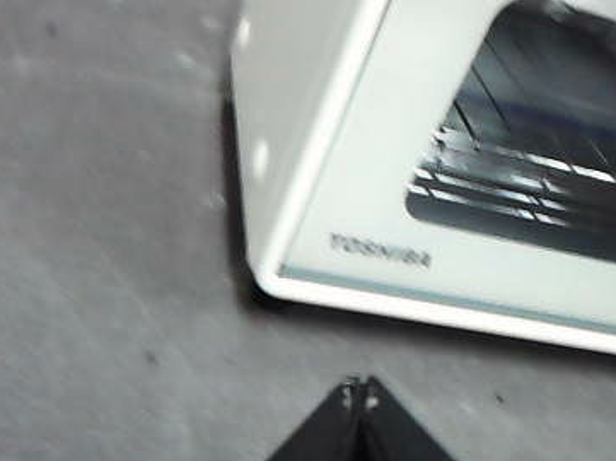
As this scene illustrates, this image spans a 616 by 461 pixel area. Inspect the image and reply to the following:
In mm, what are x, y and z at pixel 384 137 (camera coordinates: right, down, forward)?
(25, -30, 252)

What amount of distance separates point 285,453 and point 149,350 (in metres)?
0.18

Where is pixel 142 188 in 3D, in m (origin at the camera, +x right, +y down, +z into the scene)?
(-0.073, -0.019, 0.351)

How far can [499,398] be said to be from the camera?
31.6 cm

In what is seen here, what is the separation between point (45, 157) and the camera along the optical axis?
34.6 cm

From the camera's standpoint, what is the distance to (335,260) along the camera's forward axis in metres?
0.28

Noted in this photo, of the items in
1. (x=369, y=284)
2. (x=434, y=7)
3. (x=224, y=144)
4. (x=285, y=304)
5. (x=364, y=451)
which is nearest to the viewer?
(x=364, y=451)

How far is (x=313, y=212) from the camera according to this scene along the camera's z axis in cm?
26.5

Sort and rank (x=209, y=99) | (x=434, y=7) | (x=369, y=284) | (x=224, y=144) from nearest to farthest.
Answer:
(x=434, y=7)
(x=369, y=284)
(x=224, y=144)
(x=209, y=99)

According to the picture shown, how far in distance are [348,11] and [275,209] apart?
0.07 meters

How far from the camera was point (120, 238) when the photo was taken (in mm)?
318

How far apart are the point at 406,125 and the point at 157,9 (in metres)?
0.32

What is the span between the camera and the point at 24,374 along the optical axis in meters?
0.25

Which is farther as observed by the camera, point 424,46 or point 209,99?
point 209,99

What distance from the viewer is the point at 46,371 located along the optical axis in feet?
0.83

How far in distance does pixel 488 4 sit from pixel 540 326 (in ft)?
0.46

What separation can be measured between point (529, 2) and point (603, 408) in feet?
0.62

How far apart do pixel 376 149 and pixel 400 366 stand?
0.10m

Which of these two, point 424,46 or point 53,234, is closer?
point 424,46

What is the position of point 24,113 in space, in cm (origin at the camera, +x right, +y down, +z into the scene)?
(-13.0, -5.4, 36.9)

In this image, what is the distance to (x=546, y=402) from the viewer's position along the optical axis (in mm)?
323

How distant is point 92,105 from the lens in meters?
0.40

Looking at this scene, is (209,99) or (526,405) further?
(209,99)
